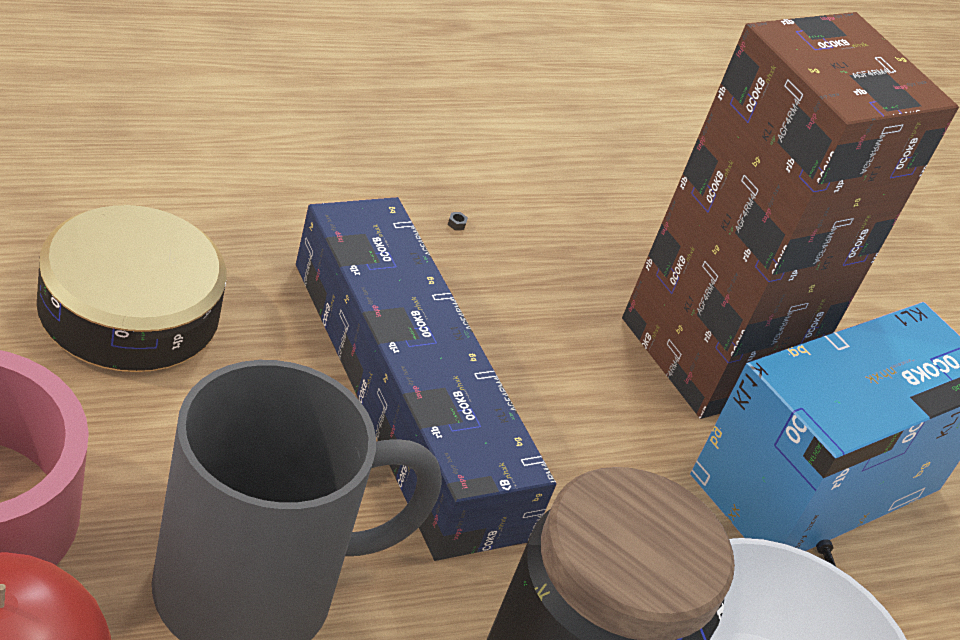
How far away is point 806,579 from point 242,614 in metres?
0.252

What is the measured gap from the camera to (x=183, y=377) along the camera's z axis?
703 mm

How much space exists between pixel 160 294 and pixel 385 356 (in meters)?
0.106

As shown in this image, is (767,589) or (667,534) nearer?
(667,534)

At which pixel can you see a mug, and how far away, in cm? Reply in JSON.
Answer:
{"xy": [259, 545], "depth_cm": 55.0}

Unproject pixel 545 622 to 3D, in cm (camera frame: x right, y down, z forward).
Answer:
(2.2, 10.1, 50.7)

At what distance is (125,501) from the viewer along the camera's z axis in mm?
643

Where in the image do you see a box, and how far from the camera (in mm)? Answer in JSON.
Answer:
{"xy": [783, 199], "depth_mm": 686}

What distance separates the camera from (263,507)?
535 mm

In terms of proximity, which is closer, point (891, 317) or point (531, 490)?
point (531, 490)

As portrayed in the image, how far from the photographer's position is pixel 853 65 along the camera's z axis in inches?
26.81

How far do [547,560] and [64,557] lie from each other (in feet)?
0.725

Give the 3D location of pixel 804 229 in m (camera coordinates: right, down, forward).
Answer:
(0.147, -0.041, 0.687)

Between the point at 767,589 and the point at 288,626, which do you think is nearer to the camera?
the point at 288,626

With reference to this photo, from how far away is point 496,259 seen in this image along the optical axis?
2.691 ft

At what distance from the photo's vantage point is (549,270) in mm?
825

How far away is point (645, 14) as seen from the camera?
3.457 feet

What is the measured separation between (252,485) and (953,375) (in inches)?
13.03

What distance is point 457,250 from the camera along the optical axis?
2.683 ft
